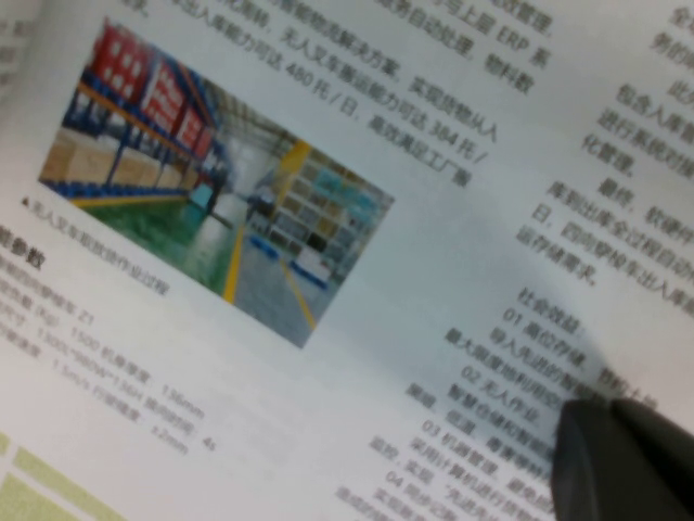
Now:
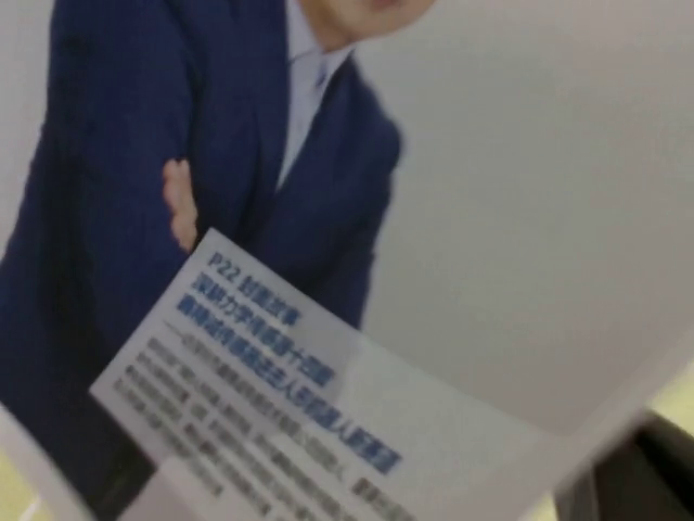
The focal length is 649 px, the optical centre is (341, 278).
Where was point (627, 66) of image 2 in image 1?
out of view
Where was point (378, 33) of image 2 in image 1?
out of view
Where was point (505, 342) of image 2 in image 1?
out of view
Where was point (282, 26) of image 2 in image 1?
out of view
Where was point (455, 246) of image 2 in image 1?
out of view
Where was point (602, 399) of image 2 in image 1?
out of view
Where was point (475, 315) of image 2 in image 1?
out of view
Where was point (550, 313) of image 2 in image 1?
out of view
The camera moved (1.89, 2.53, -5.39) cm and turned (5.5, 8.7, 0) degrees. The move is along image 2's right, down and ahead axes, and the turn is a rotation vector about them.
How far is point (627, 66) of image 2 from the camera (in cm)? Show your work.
Match in image 1: out of view, so can't triangulate
Depth ~ 16.0 cm
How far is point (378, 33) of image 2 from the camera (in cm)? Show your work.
Match in image 1: out of view, so can't triangulate
Depth ~ 16.2 cm
